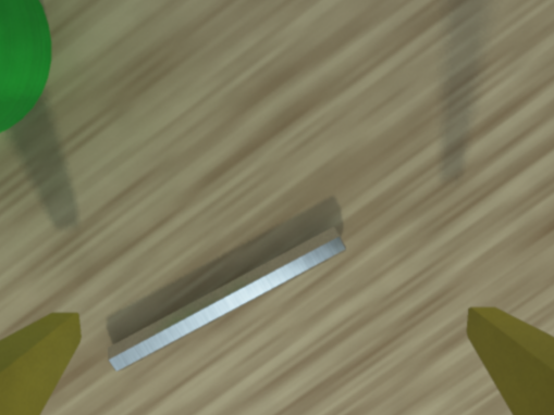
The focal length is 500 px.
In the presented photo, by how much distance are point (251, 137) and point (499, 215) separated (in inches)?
3.25

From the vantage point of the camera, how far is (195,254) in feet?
0.503

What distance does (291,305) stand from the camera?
160 mm

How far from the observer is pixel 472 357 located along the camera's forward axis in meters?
0.170

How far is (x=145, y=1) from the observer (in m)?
0.135

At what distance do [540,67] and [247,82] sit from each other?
0.290 feet

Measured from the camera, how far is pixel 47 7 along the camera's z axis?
0.134 metres

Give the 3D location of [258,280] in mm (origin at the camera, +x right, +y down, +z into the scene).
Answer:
(-6, 22, 149)

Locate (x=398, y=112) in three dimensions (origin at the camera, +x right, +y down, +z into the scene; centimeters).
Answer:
(3.7, -2.9, 14.8)

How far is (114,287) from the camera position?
0.504ft

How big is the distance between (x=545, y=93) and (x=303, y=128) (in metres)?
0.075

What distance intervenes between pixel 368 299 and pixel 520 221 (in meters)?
0.055

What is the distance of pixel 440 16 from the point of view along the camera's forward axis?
143mm

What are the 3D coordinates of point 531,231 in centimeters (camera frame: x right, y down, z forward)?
(8.2, 0.8, 16.1)

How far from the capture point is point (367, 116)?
5.81 inches

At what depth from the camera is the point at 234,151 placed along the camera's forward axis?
147 millimetres

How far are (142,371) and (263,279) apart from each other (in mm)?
52
